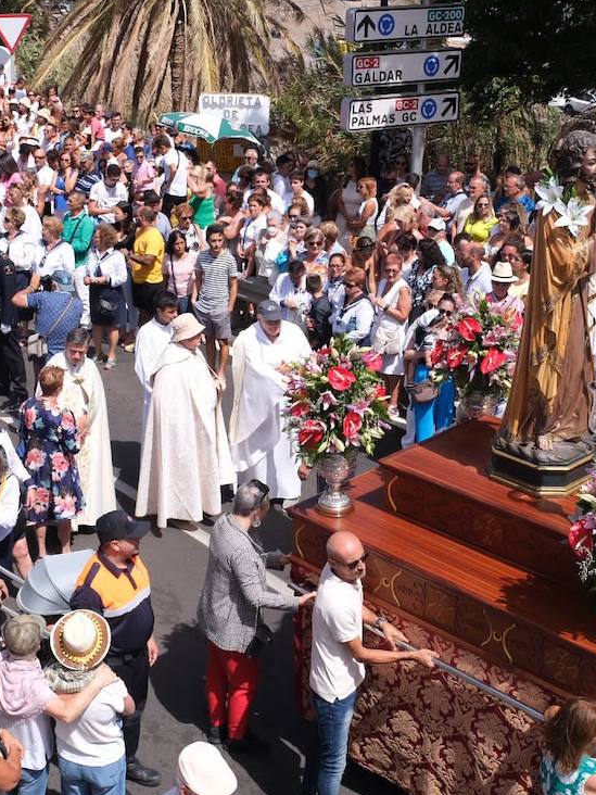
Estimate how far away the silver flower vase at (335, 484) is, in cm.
657.0
